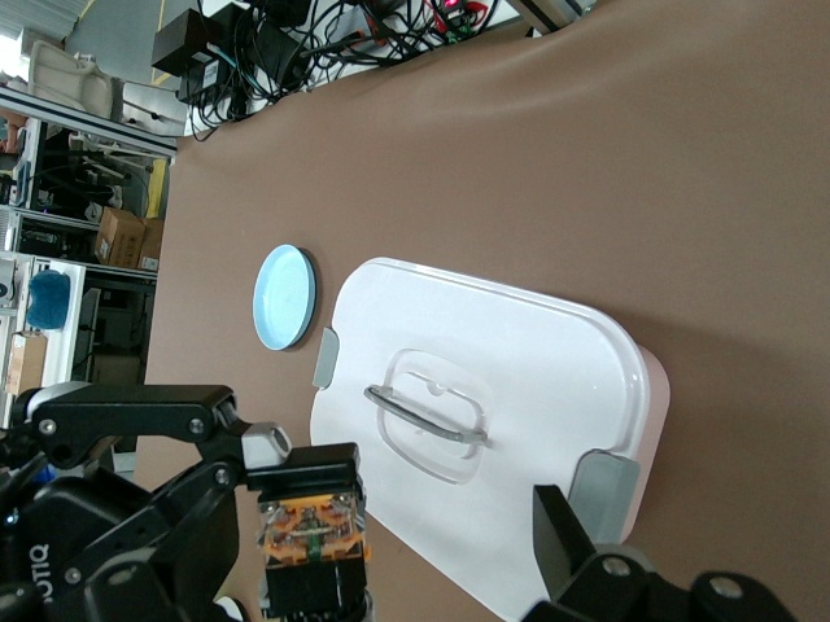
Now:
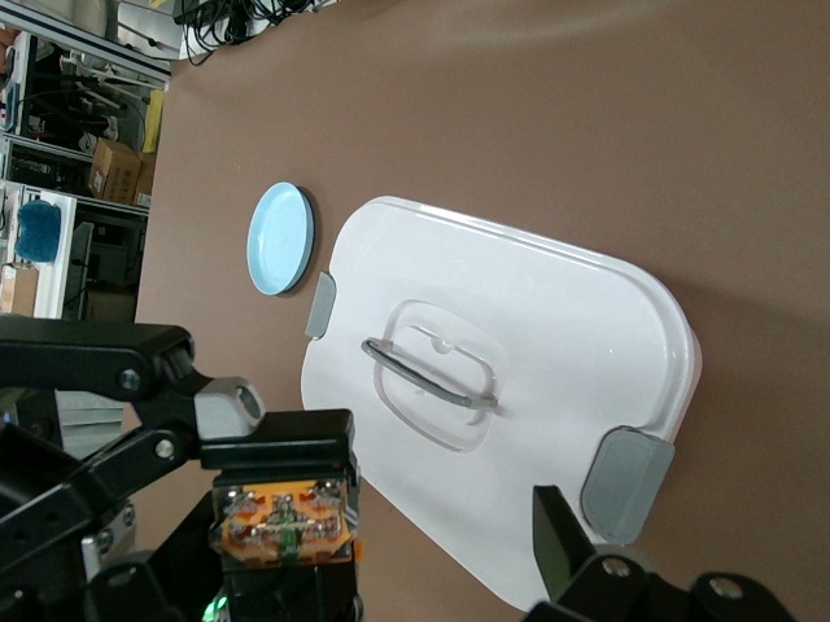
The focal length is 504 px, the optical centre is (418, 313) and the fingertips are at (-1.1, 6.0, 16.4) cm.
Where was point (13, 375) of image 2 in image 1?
[114, 426]
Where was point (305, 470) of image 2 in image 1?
[324, 487]
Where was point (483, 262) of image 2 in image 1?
[467, 313]
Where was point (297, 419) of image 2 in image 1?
[316, 451]
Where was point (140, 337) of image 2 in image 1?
[202, 394]
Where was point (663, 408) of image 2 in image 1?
[627, 432]
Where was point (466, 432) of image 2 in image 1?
[461, 465]
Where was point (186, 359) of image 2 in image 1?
[231, 410]
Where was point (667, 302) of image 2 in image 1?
[622, 340]
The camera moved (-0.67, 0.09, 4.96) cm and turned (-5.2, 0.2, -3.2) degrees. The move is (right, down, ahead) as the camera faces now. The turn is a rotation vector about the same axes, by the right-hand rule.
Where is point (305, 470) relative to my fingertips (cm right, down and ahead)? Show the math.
Match in image 1: (324, 487)
Lens distortion: small
Corrected for the turn = (324, 487) rotated by (5.2, -0.2, 3.2) degrees = (317, 432)
Shift in y = 432 - 470 = -38 px
Pixels from centre = 432 - 313 = 119 px
Depth = (focal length * move down - pixels from centre * move ahead) / shift = (504 * 0.09 - 119 * 4.96) / (-38) = (45.36 - 590.24) / (-38) = -544.88 / (-38) = 14.3 cm
Right of the camera = (x - centre x) * depth / focal length = (305 - 418) * 14.3 / 504 = -3.2 cm
Down from the camera = (y - centre y) * depth / focal length = (470 - 313) * 14.3 / 504 = 4.5 cm
Offset = (right, down, depth) - fingertips = (-3.2, 4.5, 14.3) - (-1.1, 6.0, 16.4) = (-2.1, -1.5, -2.1) cm
Is that point where the fingertips would close? maybe
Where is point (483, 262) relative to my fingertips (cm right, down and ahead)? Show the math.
Match in image 1: (467, 313)
Lens distortion: small
Corrected for the turn = (467, 313) rotated by (5.2, -0.2, 3.2) degrees = (467, 270)
Shift in x = 467 - 483 = -16 px
Pixels from centre = 467 - 418 = 49 px
Depth = (focal length * move right - pixels from centre * move ahead) / shift = (504 * (-0.67) - 49 * 4.96) / (-16) = (-337.68 - 243.04) / (-16) = -580.72 / (-16) = 36.3 cm
Right of the camera = (x - centre x) * depth / focal length = (483 - 418) * 36.3 / 504 = 4.7 cm
Down from the camera = (y - centre y) * depth / focal length = (262 - 313) * 36.3 / 504 = -3.7 cm
Offset = (right, down, depth) - fingertips = (4.7, -3.7, 36.3) - (-1.1, 6.0, 16.4) = (5.8, -9.7, 19.9) cm
Is that point where the fingertips would close? no
